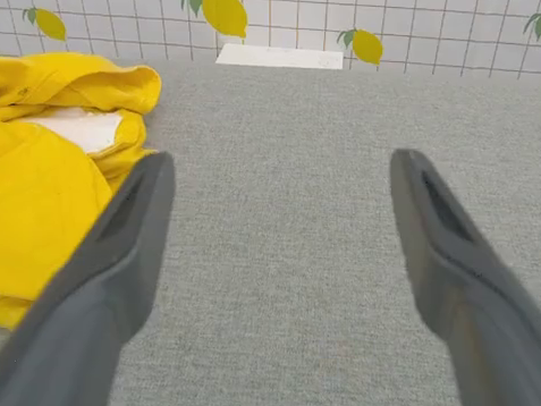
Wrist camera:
- How far back from the point at (201,320) is the point at (303,23) along the optical axis?
- It's 67.1cm farther away.
- Next, the distance between the point at (360,20) and the point at (30,13).
- Best guess: 60.5cm.
- depth of the point at (473,121)
- Maybe 39.1cm.
- I need to know: is the point at (239,233) nearer the camera than the point at (30,13) is? True or false?
- true
- The point at (422,189) — depth?
- I'd say 9.5cm.
- What's the depth of the point at (360,20) in this frame?
- Looks like 91.5cm.
